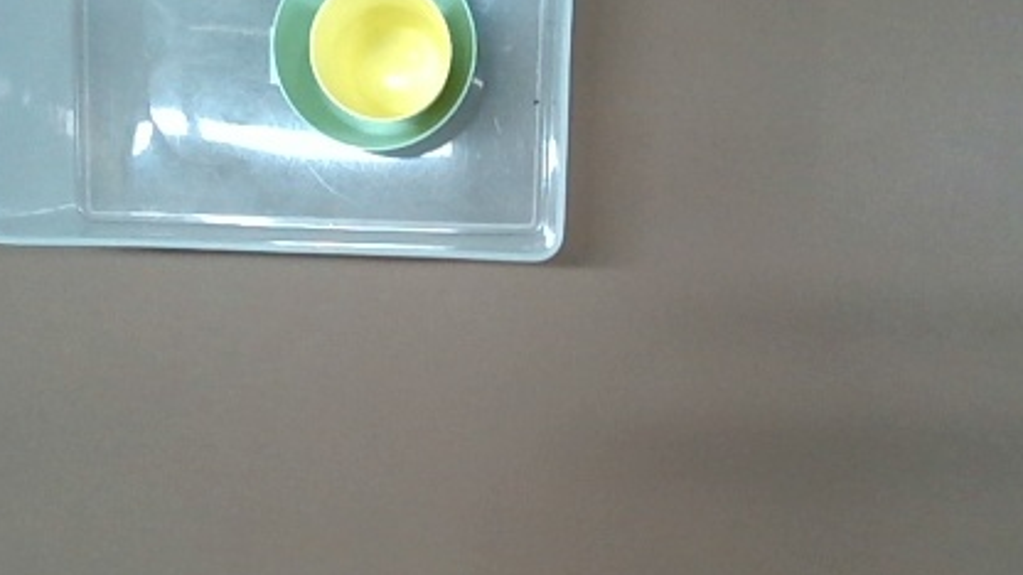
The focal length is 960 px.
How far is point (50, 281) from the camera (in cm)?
61.1
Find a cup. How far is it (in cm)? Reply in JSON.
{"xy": [382, 47], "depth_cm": 56.5}
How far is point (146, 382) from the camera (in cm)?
61.9
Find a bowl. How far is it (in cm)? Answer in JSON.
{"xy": [308, 11], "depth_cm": 57.2}
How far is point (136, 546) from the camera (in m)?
0.63
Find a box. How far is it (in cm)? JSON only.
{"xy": [20, 18], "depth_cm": 54.3}
